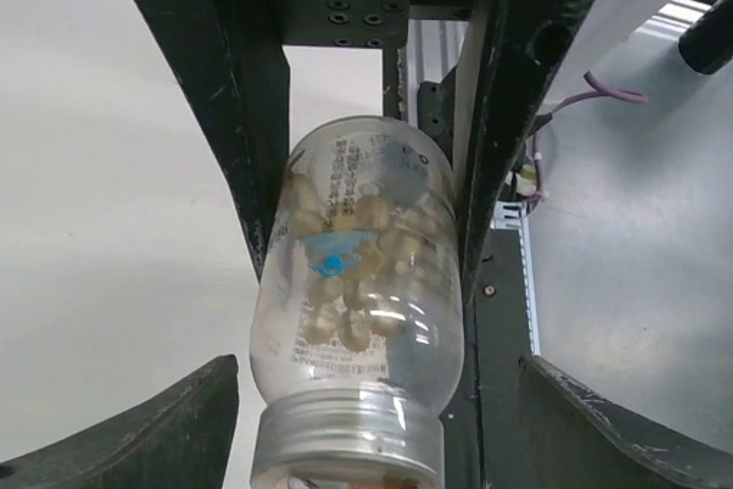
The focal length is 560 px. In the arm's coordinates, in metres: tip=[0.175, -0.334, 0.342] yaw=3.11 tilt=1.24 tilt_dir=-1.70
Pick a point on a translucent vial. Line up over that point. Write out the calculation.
Translucent vial: at (358, 311)
Spot straight below the gripper: (377, 367)
Offset right in the image ≈ -0.013 m
Offset up in the image ≈ 0.005 m
Image right, in the arm's axes = (cos(yaw), sin(yaw)) = (cos(3.11), sin(3.11)) = (-1.000, 0.032)
Image up, in the arm's axes = (-sin(yaw), cos(yaw)) = (-0.032, -1.000)
Move = offset right * image right + offset up * image up = -0.013 * (-1.000, 0.032) + 0.005 * (-0.032, -1.000) = (0.013, -0.005) m
Target = tip + move = (0.175, -0.334) + (0.013, -0.005) = (0.188, -0.339) m
Distance to move = sqrt(0.013^2 + (-0.005)^2) = 0.014 m
Lined up before the move (within 0.02 m)? 0.014 < 0.02, so yes
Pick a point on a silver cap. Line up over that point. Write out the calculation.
Silver cap: at (355, 453)
Spot straight below the gripper: (377, 367)
Offset right in the image ≈ -0.014 m
Offset up in the image ≈ -0.025 m
Image right, in the arm's axes = (cos(yaw), sin(yaw)) = (cos(3.11), sin(3.11)) = (-1.000, 0.032)
Image up, in the arm's axes = (-sin(yaw), cos(yaw)) = (-0.032, -1.000)
Move = offset right * image right + offset up * image up = -0.014 * (-1.000, 0.032) + (-0.025) * (-0.032, -1.000) = (0.015, 0.025) m
Target = tip + move = (0.175, -0.334) + (0.015, 0.025) = (0.190, -0.309) m
Distance to move = sqrt(0.015^2 + 0.025^2) = 0.029 m
Lined up before the move (within 0.02 m)? 0.029 >= 0.02, so no
